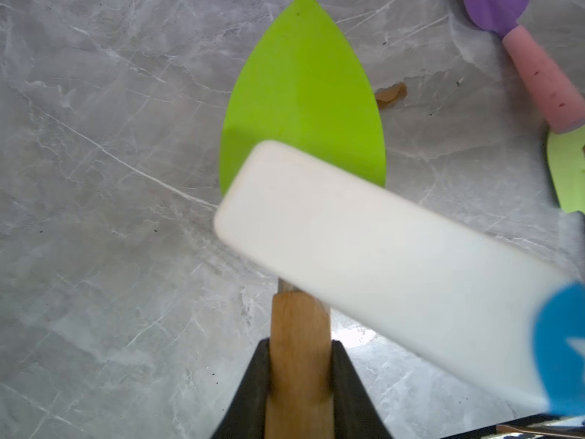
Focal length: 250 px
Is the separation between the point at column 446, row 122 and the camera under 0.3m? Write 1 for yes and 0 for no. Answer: 1
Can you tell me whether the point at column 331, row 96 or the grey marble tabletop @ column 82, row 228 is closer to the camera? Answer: the point at column 331, row 96
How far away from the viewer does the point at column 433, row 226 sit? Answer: roughly 0.062m
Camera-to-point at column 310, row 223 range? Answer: roughly 0.065m
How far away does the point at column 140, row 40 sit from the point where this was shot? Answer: roughly 0.273m
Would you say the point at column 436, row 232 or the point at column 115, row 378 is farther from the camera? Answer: the point at column 115, row 378
